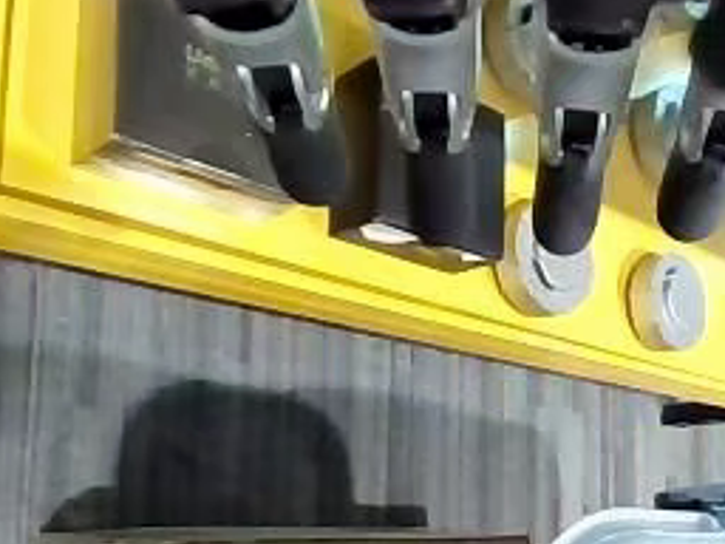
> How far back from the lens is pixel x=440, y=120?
15.4 cm.
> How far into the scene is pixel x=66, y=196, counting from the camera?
45.0 cm.
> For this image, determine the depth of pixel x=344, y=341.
78.8 cm.
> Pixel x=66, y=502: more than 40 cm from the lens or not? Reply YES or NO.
YES.
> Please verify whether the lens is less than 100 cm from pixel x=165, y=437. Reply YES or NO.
YES.
